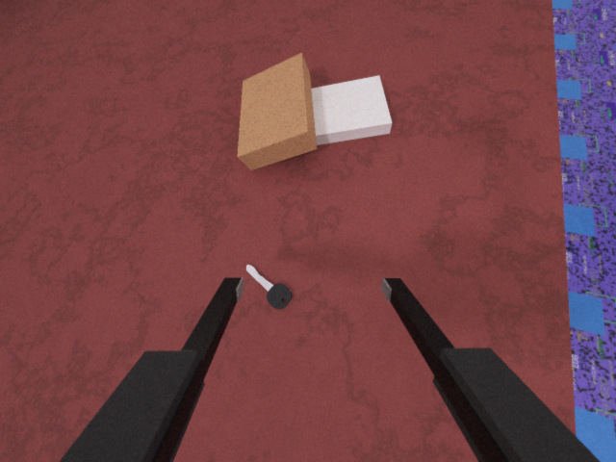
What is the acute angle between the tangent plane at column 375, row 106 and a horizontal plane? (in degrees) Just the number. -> 0
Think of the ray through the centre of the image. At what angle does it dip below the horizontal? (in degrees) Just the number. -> 67
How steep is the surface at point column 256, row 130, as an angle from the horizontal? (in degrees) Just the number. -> 13
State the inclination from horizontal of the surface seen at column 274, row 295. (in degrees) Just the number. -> 0
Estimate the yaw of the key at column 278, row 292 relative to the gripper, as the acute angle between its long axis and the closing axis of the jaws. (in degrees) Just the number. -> 41
